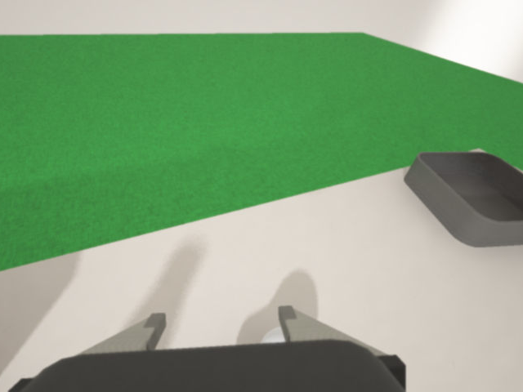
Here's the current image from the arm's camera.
**Question:** Estimate the camera's range to the spot at x=109, y=251. (in cm) Reply in plain English.
**Answer:** The estimated depth of the spot at x=109, y=251 from the camera is 31.2 cm.

**Question:** How much left-right adjustment before the fingers are lined up with the spot at x=103, y=251? (in cm) Reply in plain English.
**Answer:** The side offset from the fingertips to the spot at x=103, y=251 works out to 14.9 cm to the left.

**Question:** Relative to where the hand is now, is the spot at x=451, y=356 left or right? Reply in plain English.
**Answer:** In the photo, the spot at x=451, y=356 is found to the right of the gripper.

**Question:** Along the tool's pointing axis, how far past the tip is the spot at x=451, y=356? (in cm) Reply in plain English.
**Answer:** To be level with the spot at x=451, y=356, the gripper must still advance 10.5 cm.

**Question:** Estimate the left/right move needed to align the gripper with the spot at x=109, y=251. (in cm) Reply in plain English.
**Answer:** The TCP must translate sideways to align with the spot at x=109, y=251, by 14.2 cm to the left.

